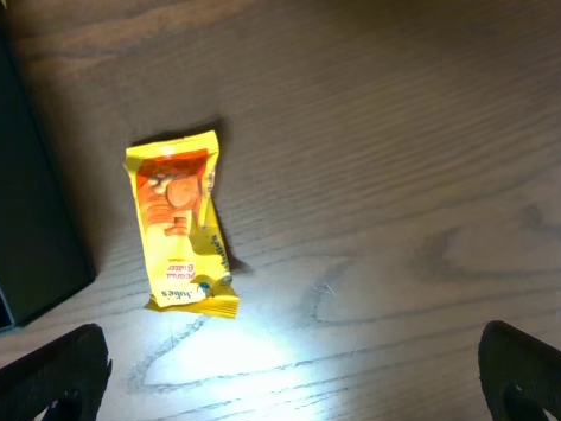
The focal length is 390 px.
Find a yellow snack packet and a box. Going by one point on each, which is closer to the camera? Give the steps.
Yellow snack packet: pixel (170, 165), depth: about 24.5 cm
Box: pixel (31, 268), depth: about 21.7 cm
Compare the depths: 21.7 < 24.5
Closer: box
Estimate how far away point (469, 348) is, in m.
0.281
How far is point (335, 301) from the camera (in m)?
0.277
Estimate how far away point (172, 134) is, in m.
0.261
